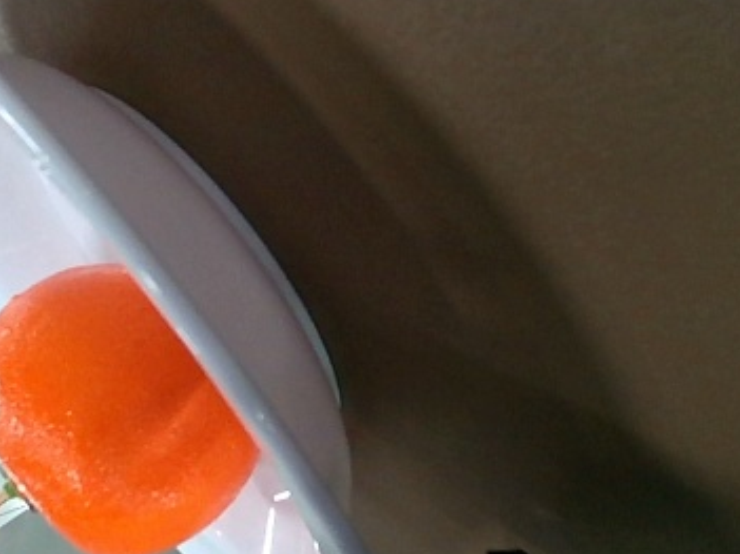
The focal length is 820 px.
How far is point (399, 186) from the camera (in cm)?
11.3
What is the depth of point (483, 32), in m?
0.08
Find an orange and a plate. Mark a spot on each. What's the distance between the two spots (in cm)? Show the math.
Orange: pixel (91, 401), depth ≈ 16.9 cm
Plate: pixel (26, 137), depth ≈ 9.0 cm
Offset in the image plane ≈ 4.4 cm
Depth offset = 16.9 - 9.0 = 7.9 cm
Total distance = √(offset in the image plane² + depth offset²) = √(4.4² + 7.9²) = 9.0 cm
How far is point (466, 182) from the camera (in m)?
0.10
